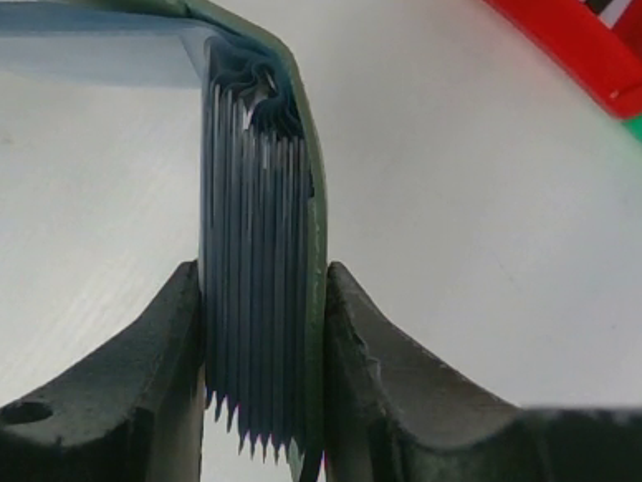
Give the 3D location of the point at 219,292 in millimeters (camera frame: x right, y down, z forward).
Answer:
(-17, 9, 122)

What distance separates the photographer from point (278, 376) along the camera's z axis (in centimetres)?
12.0

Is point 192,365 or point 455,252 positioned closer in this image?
point 192,365

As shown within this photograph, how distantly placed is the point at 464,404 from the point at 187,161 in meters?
0.273

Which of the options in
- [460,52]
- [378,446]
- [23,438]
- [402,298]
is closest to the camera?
[23,438]

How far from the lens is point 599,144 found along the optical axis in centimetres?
39.4

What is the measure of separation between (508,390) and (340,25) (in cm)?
22.8

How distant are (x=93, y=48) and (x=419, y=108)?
25.2 cm

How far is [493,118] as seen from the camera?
1.221 feet

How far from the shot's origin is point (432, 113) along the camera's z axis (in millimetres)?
362

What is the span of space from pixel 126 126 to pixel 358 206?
0.398ft

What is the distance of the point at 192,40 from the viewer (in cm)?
11.9

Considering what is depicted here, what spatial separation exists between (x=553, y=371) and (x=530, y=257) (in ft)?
0.242

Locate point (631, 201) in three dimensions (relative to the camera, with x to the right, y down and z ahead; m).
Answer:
(0.172, -0.023, 0.410)

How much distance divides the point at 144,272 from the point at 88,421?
0.280m

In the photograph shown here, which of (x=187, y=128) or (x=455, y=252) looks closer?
(x=187, y=128)

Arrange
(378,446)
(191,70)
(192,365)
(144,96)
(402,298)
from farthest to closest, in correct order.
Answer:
(402,298)
(144,96)
(191,70)
(192,365)
(378,446)

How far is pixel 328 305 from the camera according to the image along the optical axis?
120 millimetres

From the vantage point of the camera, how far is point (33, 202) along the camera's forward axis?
1.049 feet

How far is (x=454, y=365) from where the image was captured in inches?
16.04

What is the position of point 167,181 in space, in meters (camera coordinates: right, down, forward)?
(-0.073, -0.028, 0.334)

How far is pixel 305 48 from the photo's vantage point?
335 mm

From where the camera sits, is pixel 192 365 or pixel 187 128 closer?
pixel 192 365
